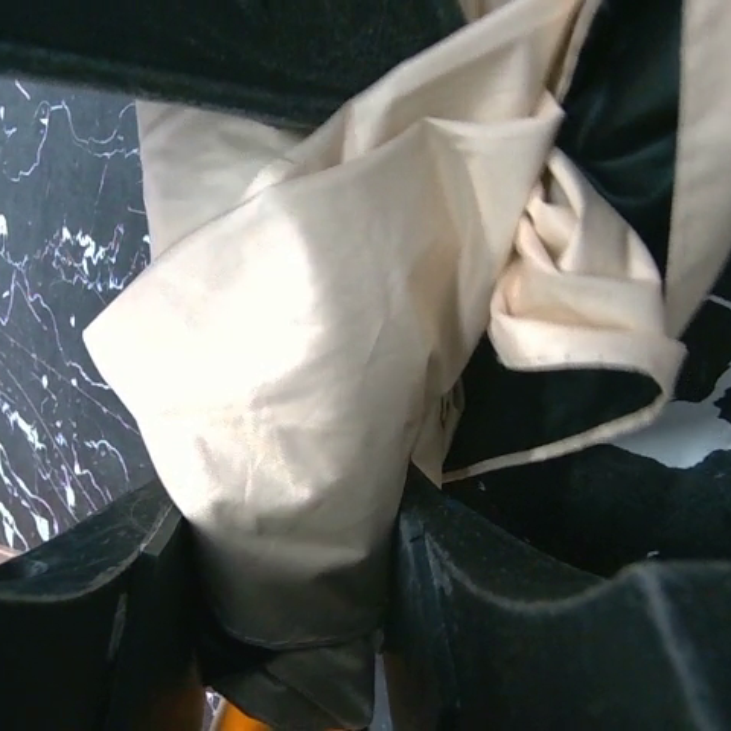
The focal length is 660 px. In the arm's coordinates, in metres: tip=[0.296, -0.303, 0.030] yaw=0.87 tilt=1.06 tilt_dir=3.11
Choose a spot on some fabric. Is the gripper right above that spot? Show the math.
Fabric: at (396, 236)
Spot straight below the gripper: (351, 437)
Error right in the image ≈ 0.053 m
Error up in the image ≈ 0.043 m
Image right, in the arm's axes = (cos(yaw), sin(yaw)) = (cos(0.87), sin(0.87)) = (0.645, 0.764)
Image up, in the arm's axes = (-sin(yaw), cos(yaw)) = (-0.764, 0.645)
Move = error right × image right + error up × image up = 0.053 × (0.645, 0.764) + 0.043 × (-0.764, 0.645) = (0.001, 0.068) m
New position = tip + move = (0.296, -0.303) + (0.001, 0.068) = (0.297, -0.235) m
Length of the move = √(0.001² + 0.068²) = 0.068 m
Lined up (within 0.02 m)? 0.068 ≥ 0.02, so no
